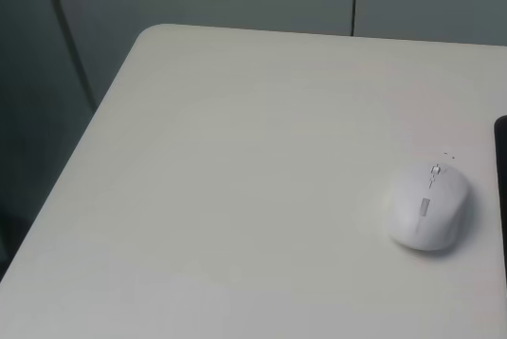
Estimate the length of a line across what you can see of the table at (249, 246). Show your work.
Actual span: about 38.8 cm
Edges: (29, 232), (503, 263)
Span in the image = sqrt((503 - 29)^2 + (263 - 232)^2) = 475 px
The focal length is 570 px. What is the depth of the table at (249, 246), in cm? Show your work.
Depth = focal length * actual span / span in the image = 570 * 38.8 / 475 = 46.6 cm
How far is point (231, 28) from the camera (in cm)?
67.7
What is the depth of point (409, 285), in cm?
45.0
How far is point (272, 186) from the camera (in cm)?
51.7
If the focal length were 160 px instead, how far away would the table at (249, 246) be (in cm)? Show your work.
Depth = focal length * actual span / span in the image = 160 * 38.8 / 475 = 13.1 cm
